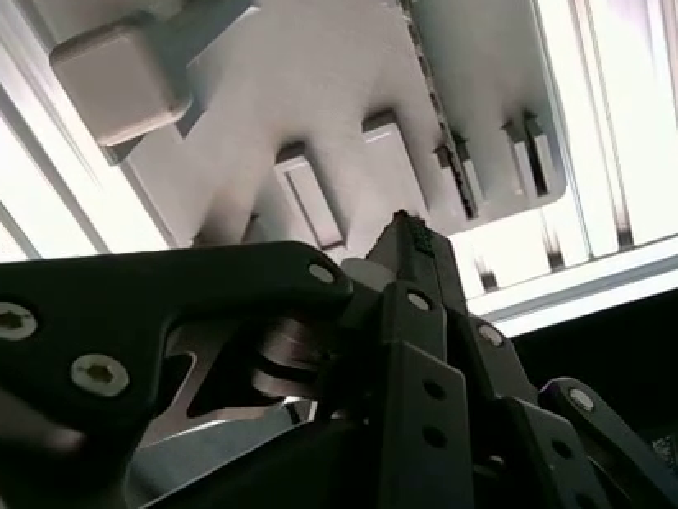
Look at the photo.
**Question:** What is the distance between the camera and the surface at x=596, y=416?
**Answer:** Close to 11.2 cm.

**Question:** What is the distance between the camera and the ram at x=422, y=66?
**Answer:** Close to 30.8 cm.

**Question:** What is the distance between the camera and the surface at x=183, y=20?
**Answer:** Close to 22.8 cm.

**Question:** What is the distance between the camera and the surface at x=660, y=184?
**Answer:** Close to 34.4 cm.

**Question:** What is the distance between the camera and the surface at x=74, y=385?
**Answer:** Close to 7.6 cm.

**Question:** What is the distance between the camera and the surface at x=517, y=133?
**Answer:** Close to 32.0 cm.

